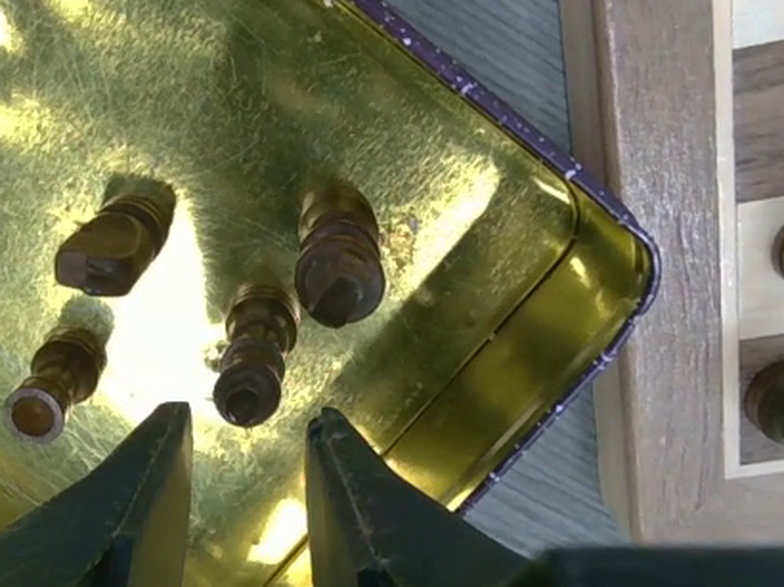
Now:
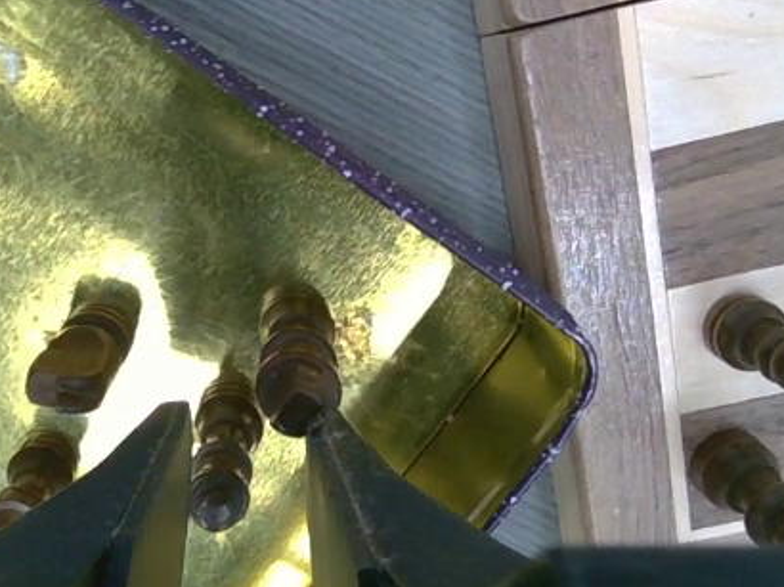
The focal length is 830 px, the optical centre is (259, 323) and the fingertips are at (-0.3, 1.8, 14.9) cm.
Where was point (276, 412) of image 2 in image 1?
[316, 299]
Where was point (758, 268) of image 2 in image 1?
out of view
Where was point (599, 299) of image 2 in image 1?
[663, 210]
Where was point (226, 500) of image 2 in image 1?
[256, 393]
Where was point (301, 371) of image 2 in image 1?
[345, 258]
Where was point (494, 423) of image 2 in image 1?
[538, 341]
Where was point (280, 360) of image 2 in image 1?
[322, 249]
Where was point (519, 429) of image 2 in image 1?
[564, 347]
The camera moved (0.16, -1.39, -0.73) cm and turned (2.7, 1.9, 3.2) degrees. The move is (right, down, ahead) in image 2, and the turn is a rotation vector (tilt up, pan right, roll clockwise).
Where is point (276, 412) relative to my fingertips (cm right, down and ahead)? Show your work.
Same point in image 1: (316, 299)
Lens distortion: small
With the camera's turn undone = (316, 299) rotated by (-2.7, -1.9, -3.2) degrees = (288, 336)
Shift in y = 336 - 412 = -76 px
Pixels from centre = 336 - 323 = 13 px
Depth = (focal length · move down - pixels from centre · move ahead) / shift = (830 · (-1.39) - 13 · (-0.73)) / (-76) = (-1153.7 - (-9.49)) / (-76) = -1144.21 / (-76) = 15.1 cm
Right of the camera = (x - centre x) · depth / focal length = (276 - 259) · 15.1 / 830 = 0.3 cm
Down from the camera = (y - centre y) · depth / focal length = (412 - 323) · 15.1 / 830 = 1.6 cm
From the fingertips = (right, down, depth) - fingertips = (0.3, 1.6, 15.1) - (-0.3, 1.8, 14.9) = (0.6, -0.2, 0.2) cm
Would the fingertips close on that exact spot? yes
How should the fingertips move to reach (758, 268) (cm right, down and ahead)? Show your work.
Same point in image 1: out of view, so can't triangulate
Depth ≈ 17.2 cm
Right of the camera = (x - centre x) · depth / focal length = (758 - 259) · 17.2 / 830 = 10.3 cm
Down from the camera = (y - centre y) · depth / focal length = (268 - 323) · 17.2 / 830 = -1.1 cm
From the fingertips = (right, down, depth) - fingertips = (10.3, -1.1, 17.2) - (-0.3, 1.8, 14.9) = (10.6, -2.9, 2.3) cm
Would the fingertips close on that exact spot? no
